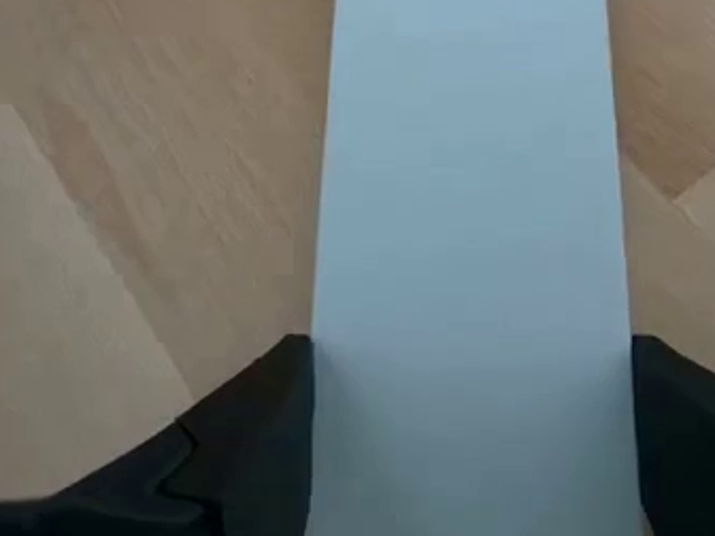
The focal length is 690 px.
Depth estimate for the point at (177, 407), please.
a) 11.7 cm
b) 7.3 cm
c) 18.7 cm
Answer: a
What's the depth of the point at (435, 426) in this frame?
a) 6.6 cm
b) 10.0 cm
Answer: b
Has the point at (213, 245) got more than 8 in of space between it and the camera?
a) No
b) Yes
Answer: a
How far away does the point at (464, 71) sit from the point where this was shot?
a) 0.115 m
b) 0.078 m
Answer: a
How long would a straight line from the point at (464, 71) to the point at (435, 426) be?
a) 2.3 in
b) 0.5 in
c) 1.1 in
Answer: a
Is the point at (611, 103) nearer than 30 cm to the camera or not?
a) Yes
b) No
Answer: a
